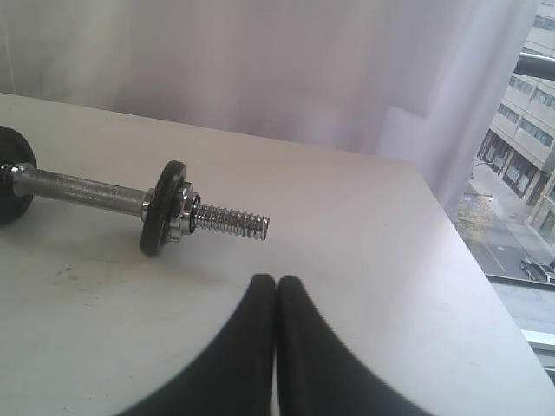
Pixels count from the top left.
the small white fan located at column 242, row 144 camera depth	no small white fan in this image
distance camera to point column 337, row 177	0.650 metres
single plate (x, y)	column 163, row 209
